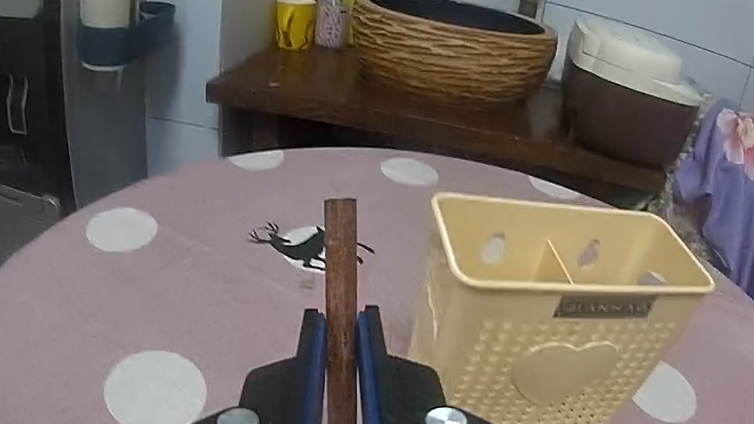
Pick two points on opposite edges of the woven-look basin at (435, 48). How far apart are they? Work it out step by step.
Real size ≈ 34.7 cm
Opposite edges: (352, 31), (548, 70)
Size in the image = sqrt((548 - 352)^2 + (70 - 31)^2) = 200 px
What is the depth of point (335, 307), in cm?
12.0
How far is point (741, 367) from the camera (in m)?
0.35
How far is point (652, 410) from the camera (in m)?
0.32
